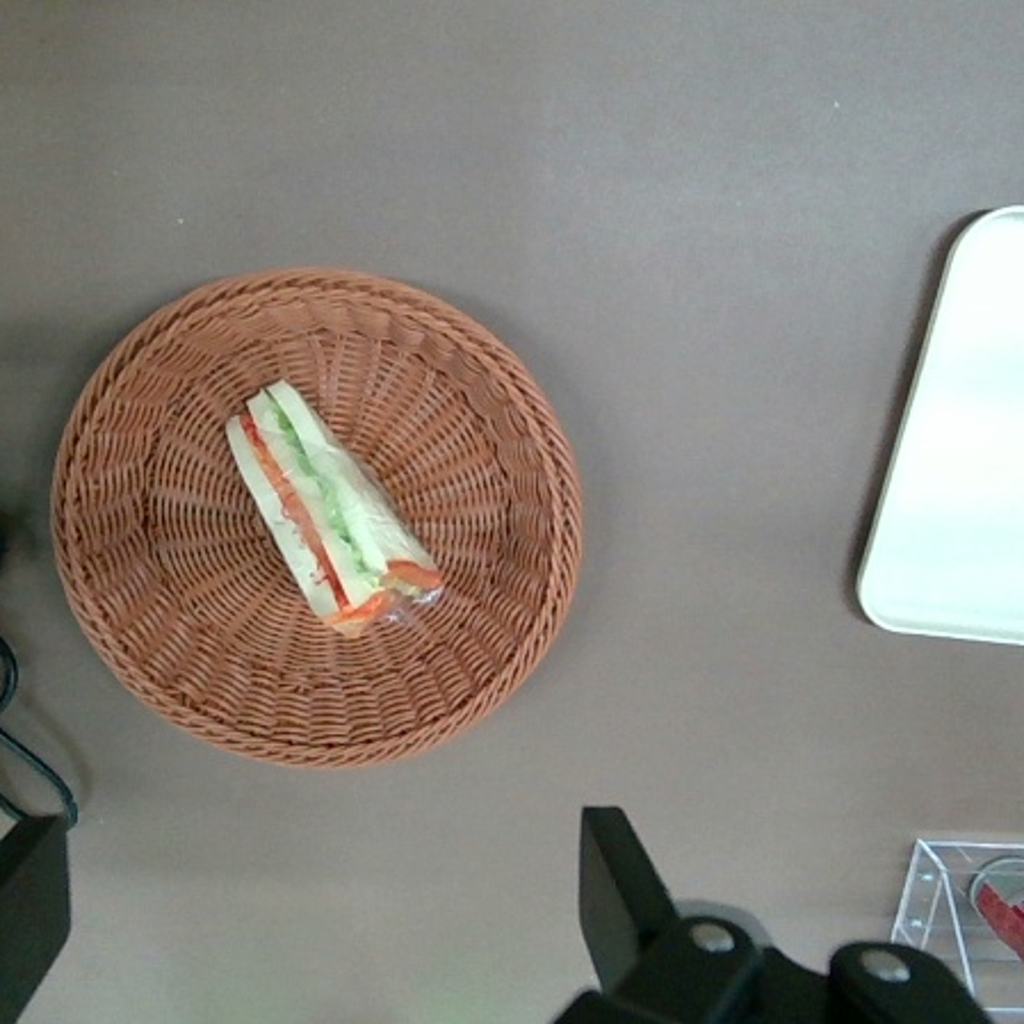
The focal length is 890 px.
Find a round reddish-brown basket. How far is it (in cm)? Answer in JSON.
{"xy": [172, 616], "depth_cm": 53.6}
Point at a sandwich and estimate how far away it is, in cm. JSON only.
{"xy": [329, 507], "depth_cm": 44.3}
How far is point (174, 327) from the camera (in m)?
0.457
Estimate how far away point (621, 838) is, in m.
0.137
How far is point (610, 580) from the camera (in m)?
0.563
